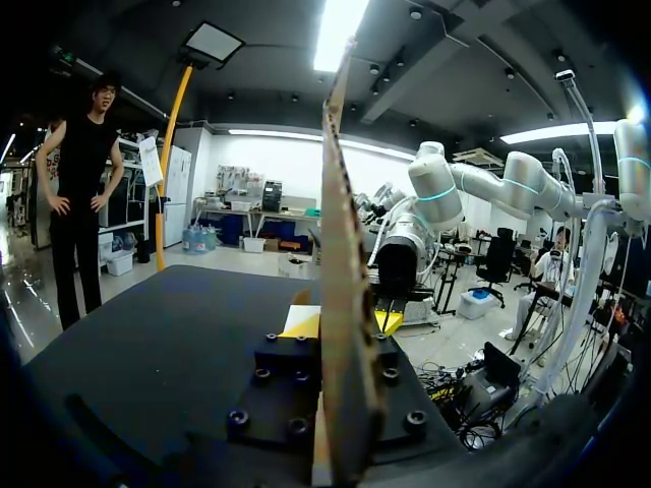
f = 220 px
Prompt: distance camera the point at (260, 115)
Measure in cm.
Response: 395.3 centimeters from the camera.

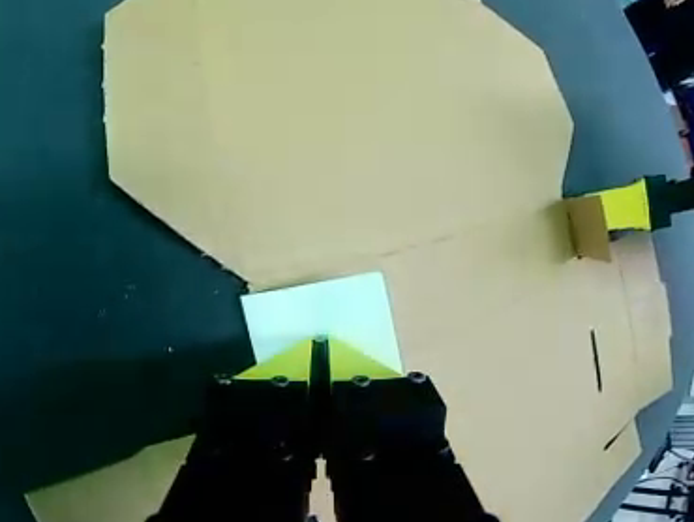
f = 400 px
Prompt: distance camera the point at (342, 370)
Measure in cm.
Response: 9.4 centimeters from the camera.

